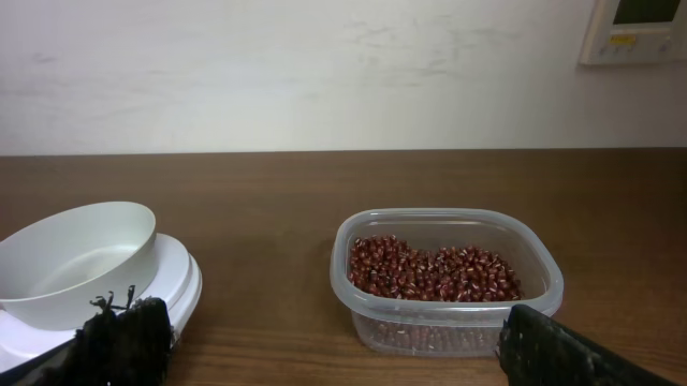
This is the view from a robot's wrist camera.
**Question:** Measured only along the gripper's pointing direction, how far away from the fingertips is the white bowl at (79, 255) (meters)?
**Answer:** 0.191

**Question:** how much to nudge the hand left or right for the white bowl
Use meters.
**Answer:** left by 0.241

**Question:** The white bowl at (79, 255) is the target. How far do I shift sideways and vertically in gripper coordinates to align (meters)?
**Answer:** left by 0.241 and down by 0.114

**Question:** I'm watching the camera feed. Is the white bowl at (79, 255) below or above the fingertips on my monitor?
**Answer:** above

